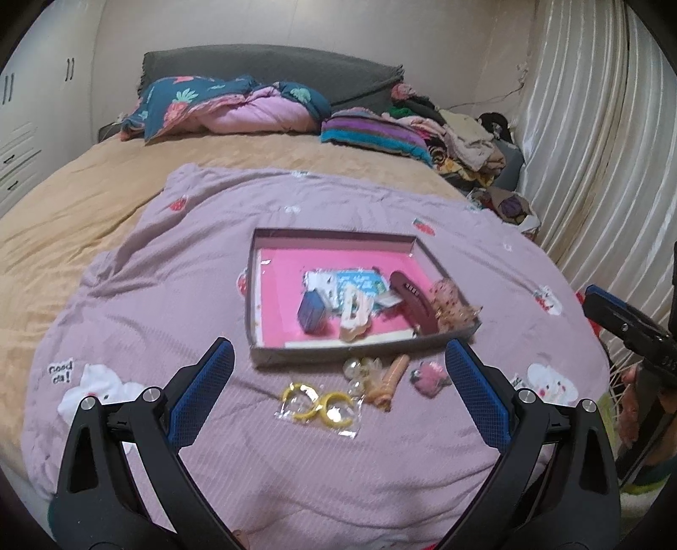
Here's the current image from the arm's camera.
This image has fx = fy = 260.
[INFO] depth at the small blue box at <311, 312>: 28.7 cm
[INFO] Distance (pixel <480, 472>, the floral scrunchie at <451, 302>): 24.0 cm
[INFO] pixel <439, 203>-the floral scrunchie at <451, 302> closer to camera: the floral scrunchie at <451, 302>
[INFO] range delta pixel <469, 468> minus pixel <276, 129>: -98.0 cm
